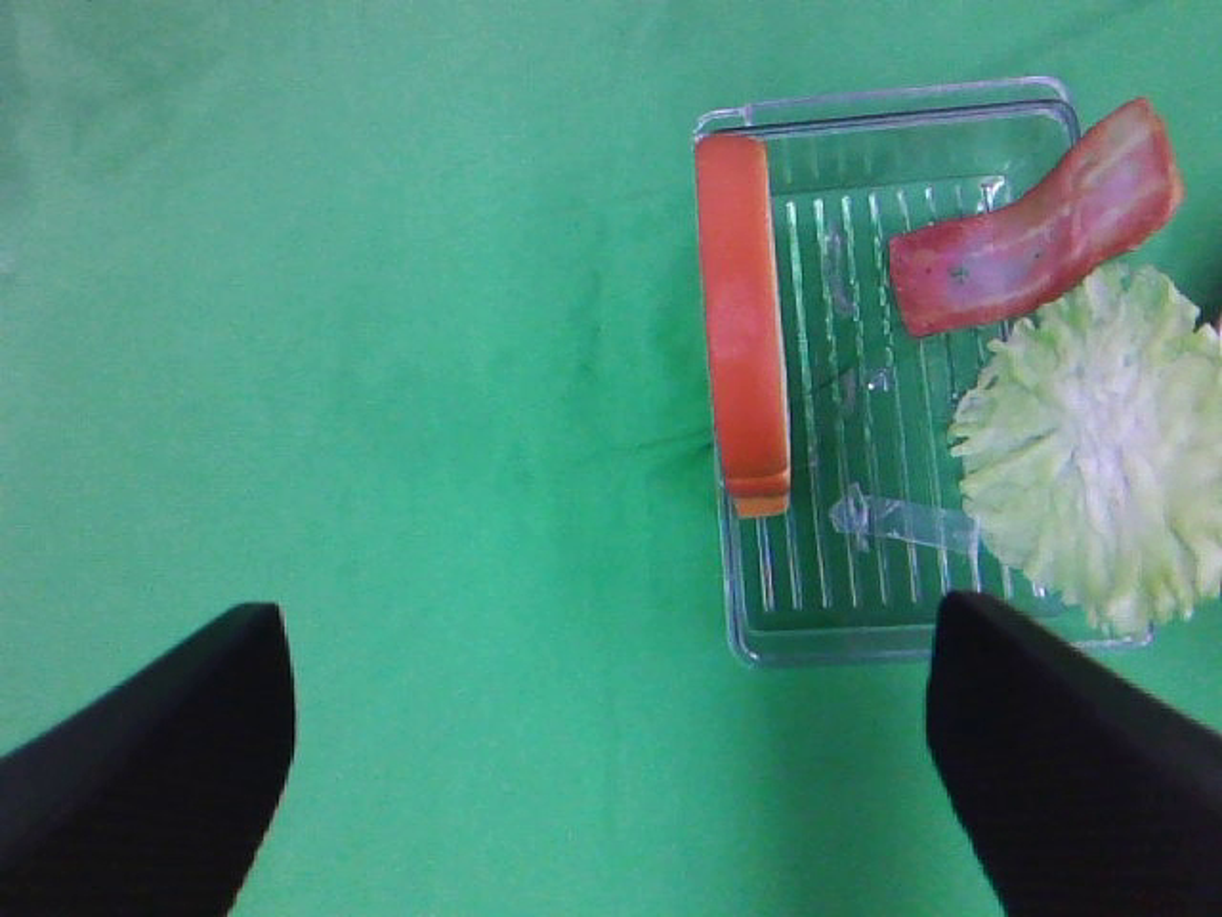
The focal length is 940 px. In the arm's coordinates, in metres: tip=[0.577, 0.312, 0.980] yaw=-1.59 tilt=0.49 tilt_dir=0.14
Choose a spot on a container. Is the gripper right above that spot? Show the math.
Container: at (867, 167)
Spot straight below the gripper: (645, 577)
Error right in the image ~ 0.085 m
Error up in the image ~ 0.162 m
Image right, in the arm's axes = (cos(yaw), sin(yaw)) = (cos(-1.59), sin(-1.59)) = (-0.019, -1.000)
Image up, in the arm's axes = (-sin(yaw), cos(yaw)) = (1.000, -0.019)
Move = error right * image right + error up * image up = 0.085 * (-0.019, -1.000) + 0.162 * (1.000, -0.019) = (0.160, -0.088) m
New position = tip + move = (0.577, 0.312) + (0.160, -0.088) = (0.737, 0.224) m
Length of the move = sqrt(0.160**2 + (-0.088)**2) = 0.183 m
Lined up (within 0.02 m)? 0.183 >= 0.02, so no
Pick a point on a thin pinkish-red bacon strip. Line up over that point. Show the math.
Thin pinkish-red bacon strip: at (978, 268)
Spot straight below the gripper: (645, 577)
Error right in the image ~ 0.129 m
Error up in the image ~ 0.123 m
Image right, in the arm's axes = (cos(yaw), sin(yaw)) = (cos(-1.59), sin(-1.59)) = (-0.019, -1.000)
Image up, in the arm's axes = (-sin(yaw), cos(yaw)) = (1.000, -0.019)
Move = error right * image right + error up * image up = 0.129 * (-0.019, -1.000) + 0.123 * (1.000, -0.019) = (0.121, -0.131) m
New position = tip + move = (0.577, 0.312) + (0.121, -0.131) = (0.698, 0.181) m
Length of the move = sqrt(0.121**2 + (-0.131)**2) = 0.178 m
Lined up to begin with (within 0.02 m)? 0.178 >= 0.02, so no
